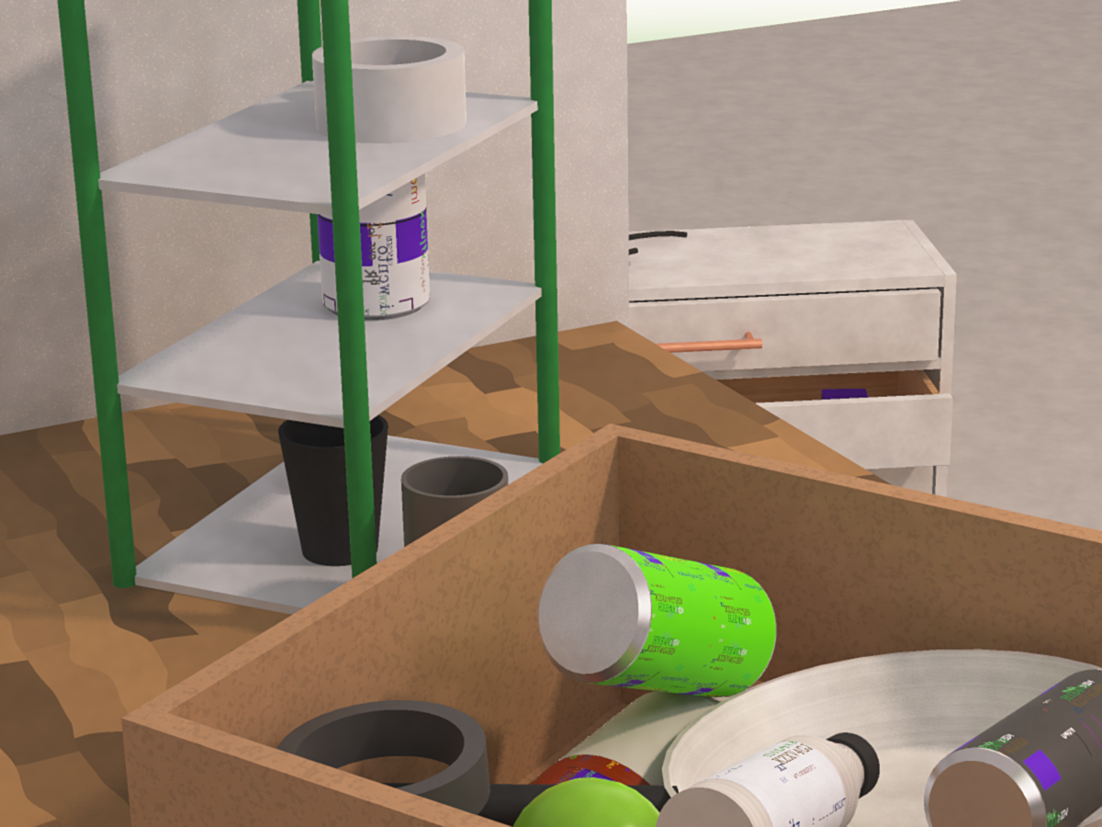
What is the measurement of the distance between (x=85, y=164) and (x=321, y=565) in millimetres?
306

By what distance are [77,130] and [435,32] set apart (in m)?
0.485

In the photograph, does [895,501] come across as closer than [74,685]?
Yes

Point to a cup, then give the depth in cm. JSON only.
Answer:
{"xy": [327, 486], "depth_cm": 151.5}

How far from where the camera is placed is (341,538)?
1.533 meters

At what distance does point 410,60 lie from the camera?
1573 mm

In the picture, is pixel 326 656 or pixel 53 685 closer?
pixel 326 656

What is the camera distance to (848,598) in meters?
1.257

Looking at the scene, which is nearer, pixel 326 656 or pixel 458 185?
pixel 326 656

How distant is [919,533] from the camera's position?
1.219 metres

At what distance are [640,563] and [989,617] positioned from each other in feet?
0.700

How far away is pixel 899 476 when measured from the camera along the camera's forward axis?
2.711 m

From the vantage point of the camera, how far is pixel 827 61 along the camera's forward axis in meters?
5.876

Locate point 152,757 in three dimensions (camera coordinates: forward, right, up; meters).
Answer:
(1.011, -0.171, -0.148)

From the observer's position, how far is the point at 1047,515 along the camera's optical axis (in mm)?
3257

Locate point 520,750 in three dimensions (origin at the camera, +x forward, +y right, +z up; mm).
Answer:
(1281, -17, -183)

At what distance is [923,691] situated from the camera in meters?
1.203

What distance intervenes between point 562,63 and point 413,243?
379 mm
